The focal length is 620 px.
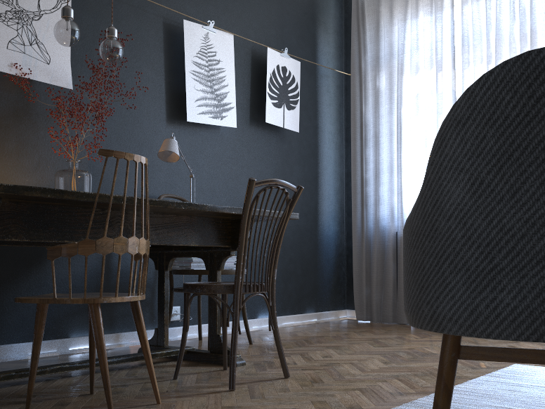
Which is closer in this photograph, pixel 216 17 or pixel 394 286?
pixel 216 17

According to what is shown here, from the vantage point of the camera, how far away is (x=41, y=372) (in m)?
2.50

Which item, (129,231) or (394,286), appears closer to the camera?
(129,231)

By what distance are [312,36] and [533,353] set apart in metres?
4.50

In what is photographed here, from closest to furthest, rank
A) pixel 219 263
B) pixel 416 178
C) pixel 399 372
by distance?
pixel 399 372
pixel 219 263
pixel 416 178

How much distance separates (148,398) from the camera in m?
2.20

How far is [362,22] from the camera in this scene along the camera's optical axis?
540 centimetres

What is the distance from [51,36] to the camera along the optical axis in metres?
3.34

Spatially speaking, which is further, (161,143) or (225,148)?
(225,148)

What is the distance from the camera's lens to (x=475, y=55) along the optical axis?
4648 millimetres

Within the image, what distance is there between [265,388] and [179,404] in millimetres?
401

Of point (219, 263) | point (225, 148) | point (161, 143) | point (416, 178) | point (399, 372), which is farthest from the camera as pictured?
point (416, 178)

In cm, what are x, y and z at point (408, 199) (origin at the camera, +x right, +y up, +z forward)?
(109, 4, 499)

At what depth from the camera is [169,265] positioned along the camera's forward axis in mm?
3268

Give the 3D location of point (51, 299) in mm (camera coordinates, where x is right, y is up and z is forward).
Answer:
(-691, -298, 1944)

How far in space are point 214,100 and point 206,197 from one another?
0.65 meters

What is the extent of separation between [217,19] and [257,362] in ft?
8.37

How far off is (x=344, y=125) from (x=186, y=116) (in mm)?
1898

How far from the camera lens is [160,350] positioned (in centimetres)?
302

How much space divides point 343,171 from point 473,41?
1547 millimetres

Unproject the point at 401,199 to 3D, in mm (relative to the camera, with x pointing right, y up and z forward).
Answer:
(1034, 41, 4992)

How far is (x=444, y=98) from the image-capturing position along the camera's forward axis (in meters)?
4.86

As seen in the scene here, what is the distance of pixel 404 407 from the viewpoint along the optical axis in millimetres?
2027
